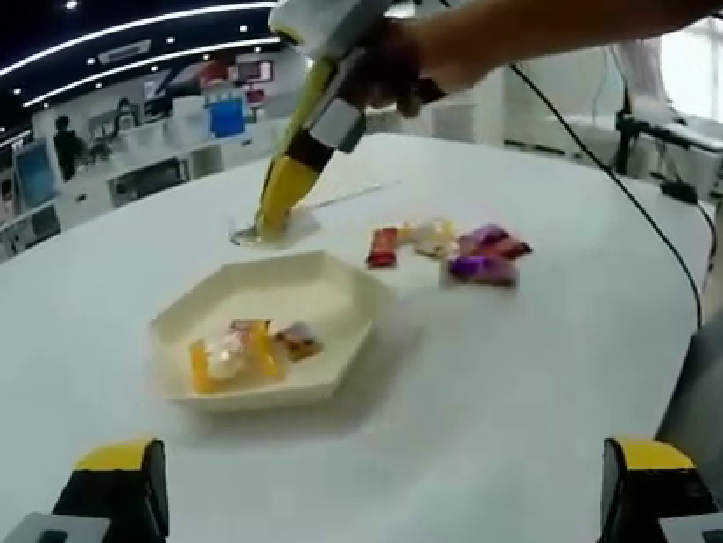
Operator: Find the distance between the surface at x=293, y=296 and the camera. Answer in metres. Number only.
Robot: 0.37
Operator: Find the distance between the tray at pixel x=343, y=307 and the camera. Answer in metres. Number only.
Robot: 0.35
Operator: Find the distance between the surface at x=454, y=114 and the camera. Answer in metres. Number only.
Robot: 3.87
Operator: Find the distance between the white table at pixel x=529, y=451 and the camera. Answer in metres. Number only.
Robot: 0.20
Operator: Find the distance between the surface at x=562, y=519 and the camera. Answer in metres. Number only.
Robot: 0.15
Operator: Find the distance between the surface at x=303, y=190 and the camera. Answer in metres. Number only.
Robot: 0.26
